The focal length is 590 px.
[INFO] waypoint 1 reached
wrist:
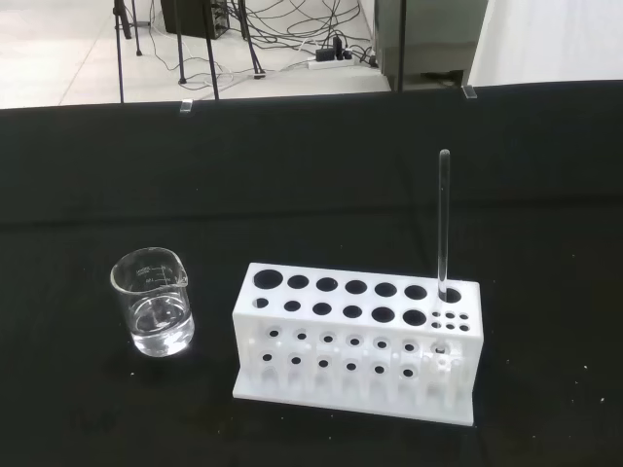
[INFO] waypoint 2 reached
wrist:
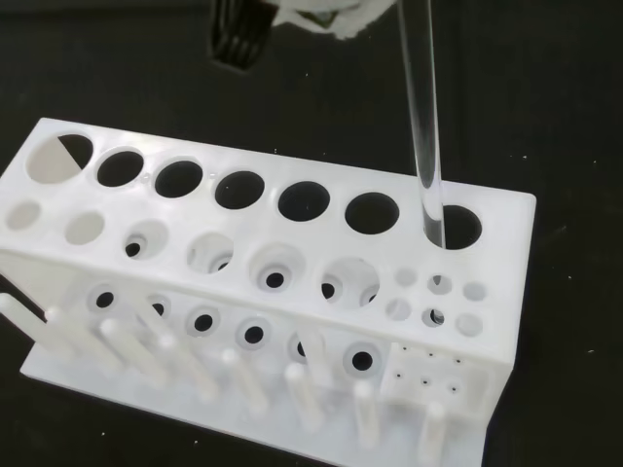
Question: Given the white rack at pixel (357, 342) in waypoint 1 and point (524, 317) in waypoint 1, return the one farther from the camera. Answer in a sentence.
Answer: As for the white rack at pixel (357, 342) in waypoint 1 and point (524, 317) in waypoint 1, the farther away is point (524, 317) in waypoint 1.

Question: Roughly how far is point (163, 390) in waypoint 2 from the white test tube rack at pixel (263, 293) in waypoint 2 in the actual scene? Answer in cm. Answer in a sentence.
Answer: Point (163, 390) in waypoint 2 and the white test tube rack at pixel (263, 293) in waypoint 2 are 10.6 cm apart.

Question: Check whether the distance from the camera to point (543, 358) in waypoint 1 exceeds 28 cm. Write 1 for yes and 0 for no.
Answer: 1

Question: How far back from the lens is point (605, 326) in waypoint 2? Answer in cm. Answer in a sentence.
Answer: Point (605, 326) in waypoint 2 is at a depth of 28.7 cm.

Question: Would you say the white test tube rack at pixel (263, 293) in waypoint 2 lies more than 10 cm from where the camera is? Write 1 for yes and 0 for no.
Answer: 1

